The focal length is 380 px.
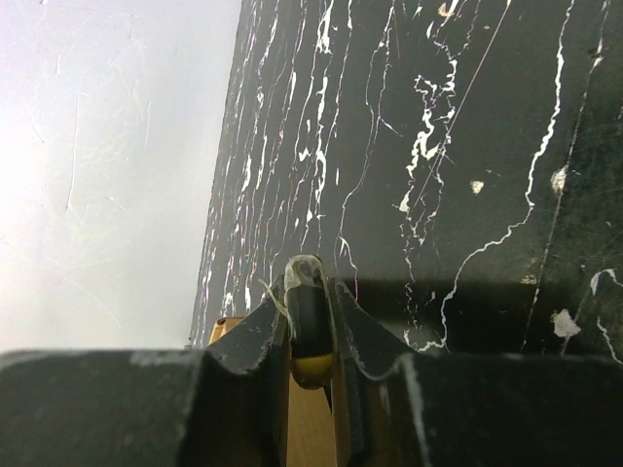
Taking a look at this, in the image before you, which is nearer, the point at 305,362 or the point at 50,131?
the point at 305,362

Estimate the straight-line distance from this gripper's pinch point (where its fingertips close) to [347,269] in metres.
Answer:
0.05

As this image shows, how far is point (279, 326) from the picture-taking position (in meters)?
0.10

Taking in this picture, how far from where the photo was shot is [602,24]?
0.303 feet

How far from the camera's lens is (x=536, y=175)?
0.338 feet

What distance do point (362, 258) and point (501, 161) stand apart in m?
0.08

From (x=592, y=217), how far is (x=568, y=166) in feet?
0.05

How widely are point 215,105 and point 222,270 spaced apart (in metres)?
0.34

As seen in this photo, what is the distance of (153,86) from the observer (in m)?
0.63

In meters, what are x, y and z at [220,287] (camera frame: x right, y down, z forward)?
(-0.118, 0.062, 0.475)

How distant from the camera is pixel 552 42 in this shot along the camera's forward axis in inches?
4.08

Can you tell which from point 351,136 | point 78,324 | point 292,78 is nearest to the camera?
point 351,136

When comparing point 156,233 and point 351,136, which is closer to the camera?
point 351,136

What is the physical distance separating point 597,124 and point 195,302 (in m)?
0.64

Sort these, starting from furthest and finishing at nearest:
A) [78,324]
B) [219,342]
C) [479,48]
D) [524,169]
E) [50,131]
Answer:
[78,324]
[50,131]
[479,48]
[524,169]
[219,342]

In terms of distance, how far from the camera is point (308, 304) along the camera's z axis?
10.3cm

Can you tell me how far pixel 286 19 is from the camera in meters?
0.35

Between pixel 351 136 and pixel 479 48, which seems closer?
pixel 479 48

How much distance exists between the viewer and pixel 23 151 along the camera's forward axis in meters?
0.58

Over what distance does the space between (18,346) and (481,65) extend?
2.500 ft

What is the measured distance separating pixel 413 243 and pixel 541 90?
6.6 cm

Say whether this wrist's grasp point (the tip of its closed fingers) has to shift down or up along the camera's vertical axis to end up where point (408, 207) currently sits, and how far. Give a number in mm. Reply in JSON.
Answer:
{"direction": "up", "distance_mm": 31}

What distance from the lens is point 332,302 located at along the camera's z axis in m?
0.12

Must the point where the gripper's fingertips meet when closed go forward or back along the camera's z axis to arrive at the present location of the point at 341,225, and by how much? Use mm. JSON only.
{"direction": "forward", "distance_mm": 54}

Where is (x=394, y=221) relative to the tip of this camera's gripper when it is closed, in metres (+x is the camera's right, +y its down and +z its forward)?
(0.035, -0.026, 0.011)

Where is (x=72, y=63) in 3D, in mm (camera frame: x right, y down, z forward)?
(-377, -270, 585)

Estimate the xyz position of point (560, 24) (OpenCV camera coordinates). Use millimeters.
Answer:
(66, -58, 102)
